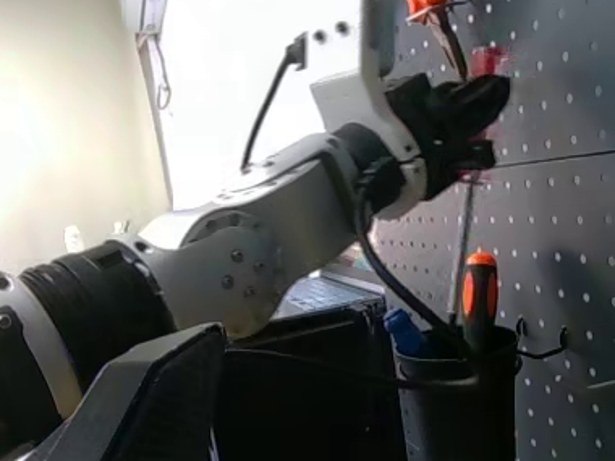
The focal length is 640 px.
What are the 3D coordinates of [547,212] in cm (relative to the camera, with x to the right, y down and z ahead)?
(15.4, -1.1, 39.7)

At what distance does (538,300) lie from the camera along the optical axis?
41.9cm

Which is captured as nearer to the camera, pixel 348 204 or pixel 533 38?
pixel 348 204

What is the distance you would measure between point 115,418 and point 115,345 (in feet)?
0.583

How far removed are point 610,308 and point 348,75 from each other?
199 millimetres

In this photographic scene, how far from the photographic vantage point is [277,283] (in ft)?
0.947

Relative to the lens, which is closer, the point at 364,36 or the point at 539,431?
the point at 364,36

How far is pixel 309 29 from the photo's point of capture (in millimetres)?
341

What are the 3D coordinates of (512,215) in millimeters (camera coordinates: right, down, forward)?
(144, -10, 436)

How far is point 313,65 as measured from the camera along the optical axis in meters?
0.342

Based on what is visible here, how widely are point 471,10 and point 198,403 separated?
0.423 metres

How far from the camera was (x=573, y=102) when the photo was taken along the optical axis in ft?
1.187

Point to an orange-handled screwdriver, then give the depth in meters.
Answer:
[478, 303], 0.413 meters

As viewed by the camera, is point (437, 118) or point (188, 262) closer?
point (188, 262)

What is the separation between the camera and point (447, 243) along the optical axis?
53.2cm

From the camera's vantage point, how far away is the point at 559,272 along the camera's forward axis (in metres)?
0.392

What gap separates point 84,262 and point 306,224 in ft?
0.316

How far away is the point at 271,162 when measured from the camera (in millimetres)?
320
